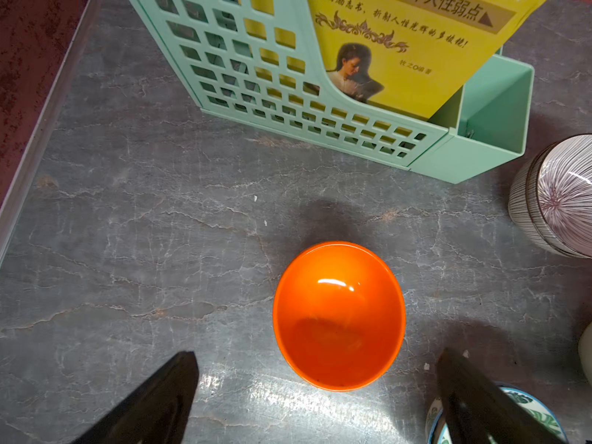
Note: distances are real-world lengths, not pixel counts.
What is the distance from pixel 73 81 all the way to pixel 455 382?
43.1 centimetres

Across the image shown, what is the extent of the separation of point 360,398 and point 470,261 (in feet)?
0.625

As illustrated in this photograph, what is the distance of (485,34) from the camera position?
13.6 centimetres

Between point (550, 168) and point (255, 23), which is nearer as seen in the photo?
point (255, 23)

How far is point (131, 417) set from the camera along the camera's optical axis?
0.225ft

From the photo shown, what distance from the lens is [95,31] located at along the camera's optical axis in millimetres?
313

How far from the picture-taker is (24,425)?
0.869ft

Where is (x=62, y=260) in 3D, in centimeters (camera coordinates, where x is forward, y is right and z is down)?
(28.3, -24.4, 3.8)

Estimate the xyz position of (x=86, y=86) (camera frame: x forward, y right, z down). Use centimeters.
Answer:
(30.5, -23.9, -14.5)

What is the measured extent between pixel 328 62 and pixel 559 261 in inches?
13.59

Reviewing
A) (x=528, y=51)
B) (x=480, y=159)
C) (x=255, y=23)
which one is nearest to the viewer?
(x=255, y=23)

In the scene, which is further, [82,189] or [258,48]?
[82,189]

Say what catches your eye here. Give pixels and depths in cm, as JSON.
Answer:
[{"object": "orange bowls", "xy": [337, 319], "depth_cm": 24.7}]

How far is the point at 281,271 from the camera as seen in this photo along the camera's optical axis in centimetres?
27.9

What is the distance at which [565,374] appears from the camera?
10.32 inches

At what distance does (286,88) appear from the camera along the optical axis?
0.709 feet

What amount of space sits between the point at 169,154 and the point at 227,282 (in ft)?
0.494

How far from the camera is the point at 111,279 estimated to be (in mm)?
280
